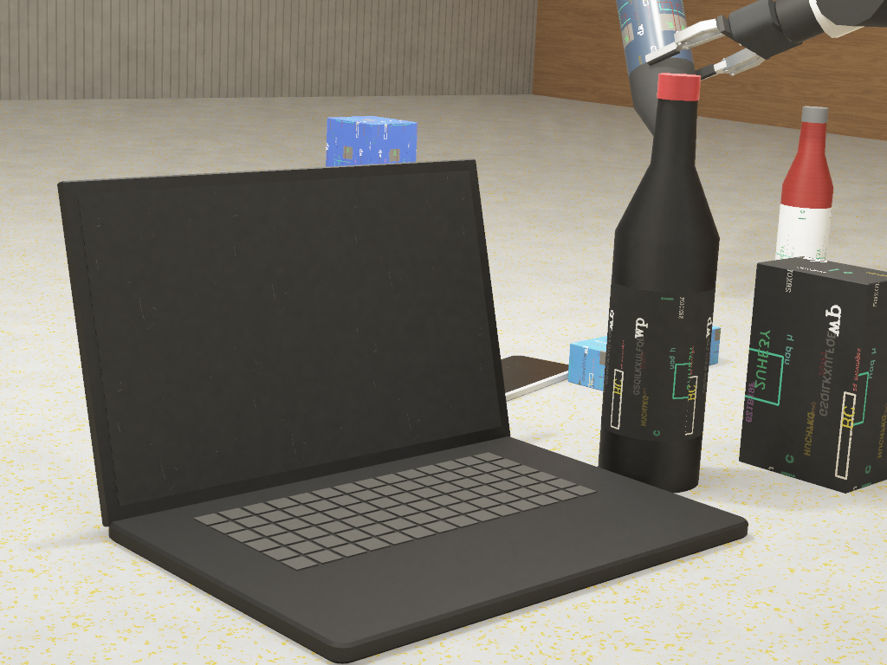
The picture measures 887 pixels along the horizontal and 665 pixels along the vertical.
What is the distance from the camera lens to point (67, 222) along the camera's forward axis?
1.01 m

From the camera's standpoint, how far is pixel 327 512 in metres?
1.05

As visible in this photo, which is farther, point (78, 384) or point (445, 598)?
point (78, 384)

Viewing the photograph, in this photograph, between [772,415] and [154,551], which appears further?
[772,415]

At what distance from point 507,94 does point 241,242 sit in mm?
4049

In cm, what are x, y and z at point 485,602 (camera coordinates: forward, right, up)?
(92.0, 2.4, -15.5)

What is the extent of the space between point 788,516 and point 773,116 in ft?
11.15

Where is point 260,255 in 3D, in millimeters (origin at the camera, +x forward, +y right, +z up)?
(1108, -127, 54)

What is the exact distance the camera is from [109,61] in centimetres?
419.5

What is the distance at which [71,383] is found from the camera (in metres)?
1.39

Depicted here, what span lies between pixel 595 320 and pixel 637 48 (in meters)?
0.33

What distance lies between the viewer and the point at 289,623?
0.88m

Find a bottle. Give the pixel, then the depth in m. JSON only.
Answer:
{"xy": [662, 308], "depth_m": 1.138}

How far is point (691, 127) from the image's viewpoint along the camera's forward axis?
113.6 centimetres

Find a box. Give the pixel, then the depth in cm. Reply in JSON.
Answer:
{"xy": [818, 373], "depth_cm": 119.4}

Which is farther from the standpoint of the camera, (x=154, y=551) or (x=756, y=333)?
(x=756, y=333)

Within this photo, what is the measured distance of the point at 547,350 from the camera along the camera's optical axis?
160.3 centimetres

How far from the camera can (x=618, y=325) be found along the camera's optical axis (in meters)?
1.16

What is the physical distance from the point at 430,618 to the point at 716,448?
465mm
